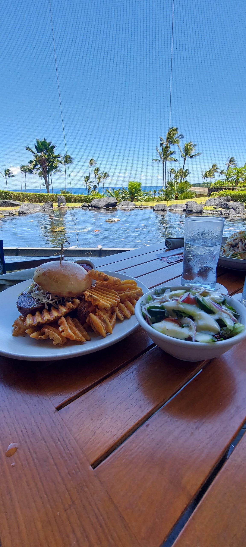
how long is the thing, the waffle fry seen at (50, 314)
79 millimeters
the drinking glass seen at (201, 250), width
69 millimeters
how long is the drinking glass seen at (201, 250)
135 millimeters
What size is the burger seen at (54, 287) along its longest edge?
118 millimeters
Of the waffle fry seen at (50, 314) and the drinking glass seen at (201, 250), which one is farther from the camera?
the drinking glass
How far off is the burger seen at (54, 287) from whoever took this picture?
406 millimeters
